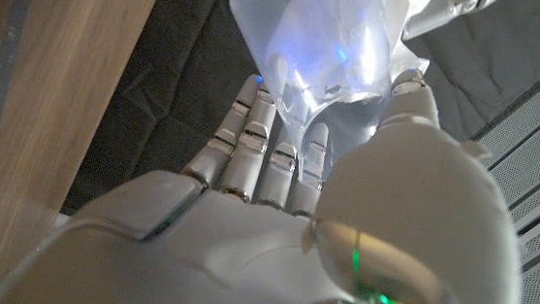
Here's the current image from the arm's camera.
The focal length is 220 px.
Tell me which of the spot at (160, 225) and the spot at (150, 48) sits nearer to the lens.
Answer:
the spot at (160, 225)
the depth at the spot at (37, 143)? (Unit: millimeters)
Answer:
about 329mm
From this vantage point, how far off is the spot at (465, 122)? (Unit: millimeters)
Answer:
about 578mm
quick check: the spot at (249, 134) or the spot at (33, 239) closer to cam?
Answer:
the spot at (249, 134)
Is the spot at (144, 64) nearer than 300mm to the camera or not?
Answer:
no
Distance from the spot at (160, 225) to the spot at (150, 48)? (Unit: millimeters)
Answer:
about 500mm
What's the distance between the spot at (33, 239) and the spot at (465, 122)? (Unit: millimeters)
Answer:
about 1127mm
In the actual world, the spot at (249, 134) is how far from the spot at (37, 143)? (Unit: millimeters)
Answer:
about 377mm
